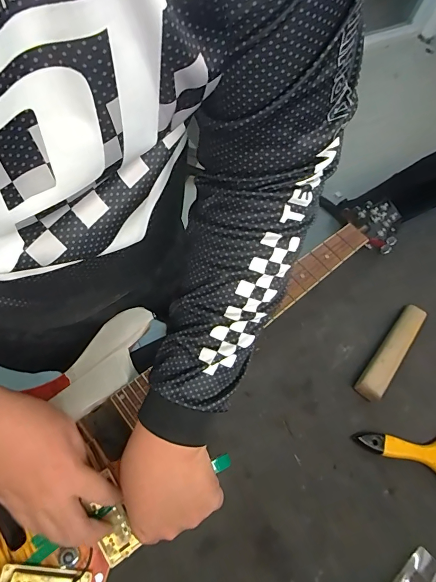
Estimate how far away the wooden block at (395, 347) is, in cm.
57.7
